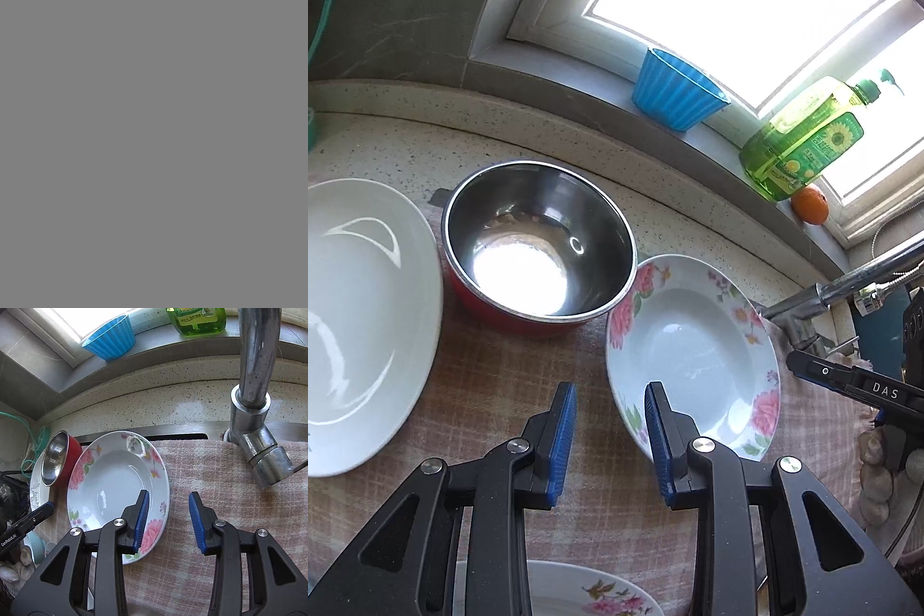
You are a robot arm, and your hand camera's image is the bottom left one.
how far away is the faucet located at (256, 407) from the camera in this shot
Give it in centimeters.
The camera is 8.8 centimeters from the faucet located at (256, 407).
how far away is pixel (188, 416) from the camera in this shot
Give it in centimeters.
That's 22.9 centimeters.
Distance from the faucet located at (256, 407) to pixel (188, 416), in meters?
Best guess: 0.146 meters.
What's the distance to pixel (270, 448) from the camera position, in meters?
Somewhere near 0.099 meters.
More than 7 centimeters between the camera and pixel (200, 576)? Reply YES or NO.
YES
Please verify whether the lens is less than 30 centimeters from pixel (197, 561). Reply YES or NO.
YES
